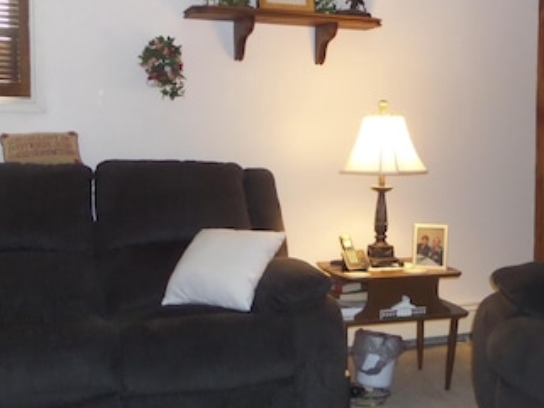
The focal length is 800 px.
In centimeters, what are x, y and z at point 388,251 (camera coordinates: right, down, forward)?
(54, 22, 364)

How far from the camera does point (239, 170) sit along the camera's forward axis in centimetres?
356

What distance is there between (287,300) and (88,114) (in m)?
1.41

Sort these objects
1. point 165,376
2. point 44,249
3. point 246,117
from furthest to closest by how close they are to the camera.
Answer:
point 246,117 → point 44,249 → point 165,376

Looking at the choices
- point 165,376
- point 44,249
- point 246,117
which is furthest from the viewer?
point 246,117

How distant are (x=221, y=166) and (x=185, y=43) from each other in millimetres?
676

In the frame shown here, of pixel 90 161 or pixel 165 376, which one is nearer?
pixel 165 376

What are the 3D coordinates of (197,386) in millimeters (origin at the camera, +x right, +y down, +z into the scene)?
(-243, 609, 2720)

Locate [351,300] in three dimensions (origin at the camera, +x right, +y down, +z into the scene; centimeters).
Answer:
(36, 44, 361)

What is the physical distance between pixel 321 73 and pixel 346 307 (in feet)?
3.96

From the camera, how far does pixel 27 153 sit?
3568mm

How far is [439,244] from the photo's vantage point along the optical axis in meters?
3.67

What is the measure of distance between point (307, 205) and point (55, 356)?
1713 mm

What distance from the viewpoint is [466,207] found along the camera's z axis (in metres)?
4.28

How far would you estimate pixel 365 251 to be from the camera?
13.1 feet

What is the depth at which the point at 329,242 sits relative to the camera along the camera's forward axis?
4.06 meters

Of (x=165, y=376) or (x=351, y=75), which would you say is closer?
(x=165, y=376)

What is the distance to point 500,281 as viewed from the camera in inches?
116

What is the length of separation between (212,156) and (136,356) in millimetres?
1389

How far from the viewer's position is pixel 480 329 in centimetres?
301

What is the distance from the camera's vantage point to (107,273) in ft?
10.5

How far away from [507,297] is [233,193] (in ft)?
4.05
